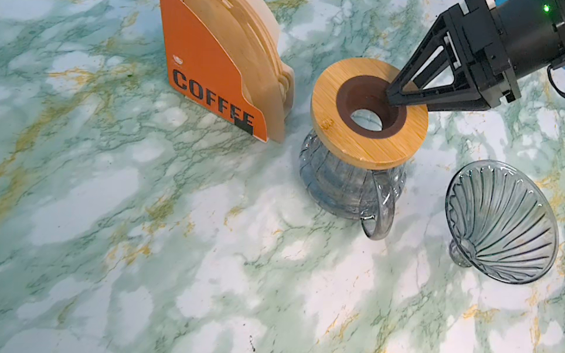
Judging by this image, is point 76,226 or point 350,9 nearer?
point 76,226

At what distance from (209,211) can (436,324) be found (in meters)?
0.231

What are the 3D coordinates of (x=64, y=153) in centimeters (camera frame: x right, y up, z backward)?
(-17.9, 2.0, -40.9)

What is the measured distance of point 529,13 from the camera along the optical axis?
0.243 metres

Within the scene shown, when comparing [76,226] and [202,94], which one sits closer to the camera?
[76,226]

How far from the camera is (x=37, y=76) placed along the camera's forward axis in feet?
1.451

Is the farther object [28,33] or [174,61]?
[28,33]

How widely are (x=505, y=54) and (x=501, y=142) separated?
240mm

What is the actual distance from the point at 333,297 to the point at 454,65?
0.215m

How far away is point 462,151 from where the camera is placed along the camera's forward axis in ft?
1.428

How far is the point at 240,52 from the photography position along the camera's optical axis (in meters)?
0.367

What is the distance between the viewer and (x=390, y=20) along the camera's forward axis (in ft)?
1.723

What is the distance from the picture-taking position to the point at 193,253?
0.372 m

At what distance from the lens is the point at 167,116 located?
433mm

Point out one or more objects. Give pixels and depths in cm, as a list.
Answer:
- orange holder [203,48]: 36.9 cm

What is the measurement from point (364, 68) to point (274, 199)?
14.5cm

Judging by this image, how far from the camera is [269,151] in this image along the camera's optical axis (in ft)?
1.383

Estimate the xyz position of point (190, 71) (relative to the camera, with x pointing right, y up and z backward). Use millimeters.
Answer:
(-79, 93, -405)
